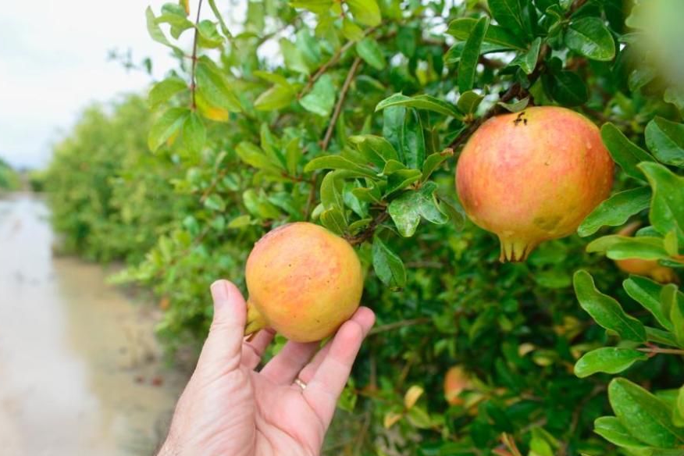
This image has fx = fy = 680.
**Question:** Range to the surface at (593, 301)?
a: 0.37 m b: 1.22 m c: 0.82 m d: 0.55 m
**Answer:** a

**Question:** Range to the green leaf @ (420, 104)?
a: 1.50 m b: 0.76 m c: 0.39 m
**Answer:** c

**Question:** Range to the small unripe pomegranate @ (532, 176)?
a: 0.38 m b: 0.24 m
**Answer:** a

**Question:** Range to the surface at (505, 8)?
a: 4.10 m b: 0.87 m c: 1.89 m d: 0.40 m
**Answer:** d

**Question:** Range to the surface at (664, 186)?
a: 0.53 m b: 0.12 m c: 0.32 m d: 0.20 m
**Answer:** c

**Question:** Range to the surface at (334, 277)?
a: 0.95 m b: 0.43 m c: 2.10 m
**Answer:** b

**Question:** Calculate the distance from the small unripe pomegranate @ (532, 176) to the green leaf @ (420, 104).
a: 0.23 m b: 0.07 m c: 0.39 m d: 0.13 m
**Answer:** b

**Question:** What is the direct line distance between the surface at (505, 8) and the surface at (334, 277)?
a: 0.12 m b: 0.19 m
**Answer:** b

